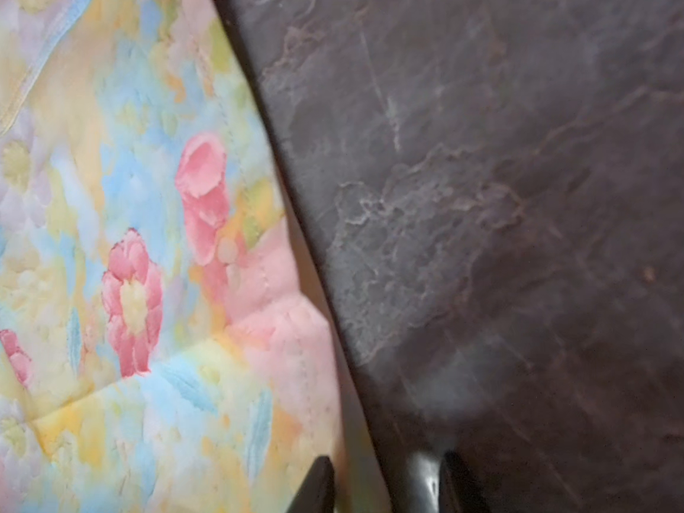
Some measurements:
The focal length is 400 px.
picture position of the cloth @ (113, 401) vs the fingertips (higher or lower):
higher
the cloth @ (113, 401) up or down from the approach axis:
down
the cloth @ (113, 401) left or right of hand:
left
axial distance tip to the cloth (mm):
55
